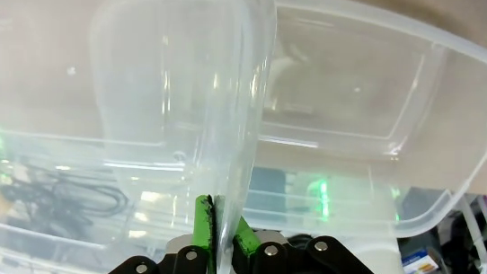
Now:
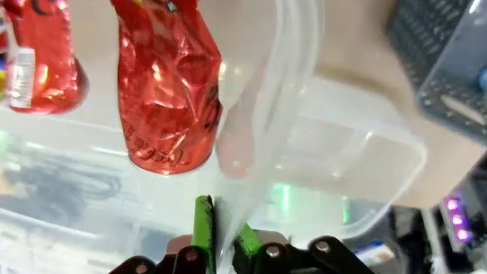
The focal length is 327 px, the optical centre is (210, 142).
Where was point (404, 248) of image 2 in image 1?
[447, 258]
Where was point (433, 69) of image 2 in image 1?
out of view
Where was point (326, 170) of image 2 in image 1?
[378, 147]
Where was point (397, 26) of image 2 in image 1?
out of view
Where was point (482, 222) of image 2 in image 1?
out of view
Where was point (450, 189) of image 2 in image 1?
out of view
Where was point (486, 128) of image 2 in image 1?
out of view
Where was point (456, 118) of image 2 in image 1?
out of view
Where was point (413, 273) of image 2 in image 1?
out of view
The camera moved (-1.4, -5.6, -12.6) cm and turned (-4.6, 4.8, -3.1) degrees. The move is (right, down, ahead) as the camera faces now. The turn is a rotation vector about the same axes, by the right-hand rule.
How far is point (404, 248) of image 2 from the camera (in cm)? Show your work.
In image 1: (447, 258)
Lens distortion: too large to triangulate
Depth by eye ~ 203.8 cm
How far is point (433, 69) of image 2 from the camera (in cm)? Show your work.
In image 1: out of view, so can't triangulate
Depth by eye ~ 21.0 cm
